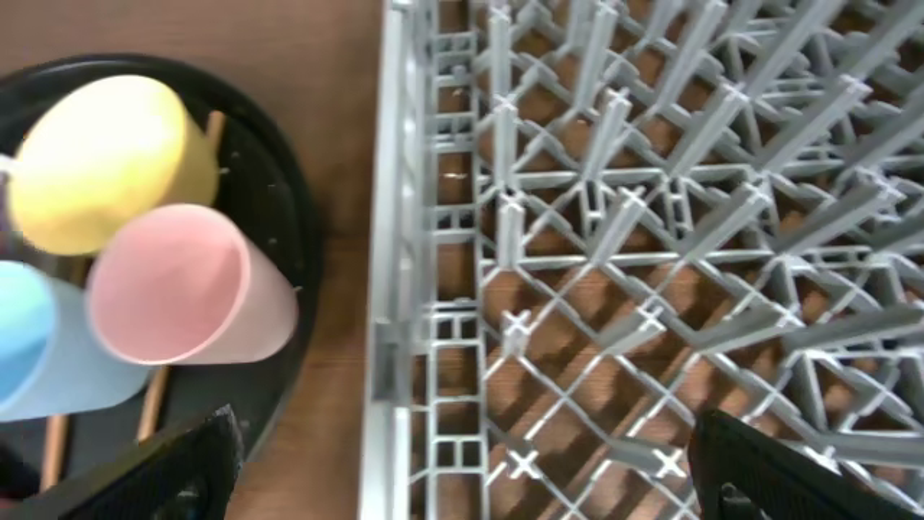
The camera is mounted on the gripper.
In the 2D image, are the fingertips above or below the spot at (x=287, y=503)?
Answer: above
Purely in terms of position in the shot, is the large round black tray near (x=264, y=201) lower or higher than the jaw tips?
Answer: higher
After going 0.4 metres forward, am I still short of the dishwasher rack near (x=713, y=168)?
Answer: no
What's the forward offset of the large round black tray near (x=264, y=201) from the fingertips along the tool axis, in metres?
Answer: around 0.232 metres
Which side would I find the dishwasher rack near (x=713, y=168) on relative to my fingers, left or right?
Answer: right
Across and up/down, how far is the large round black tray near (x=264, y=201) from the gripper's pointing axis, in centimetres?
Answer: left 13.3 centimetres, down 2.5 centimetres
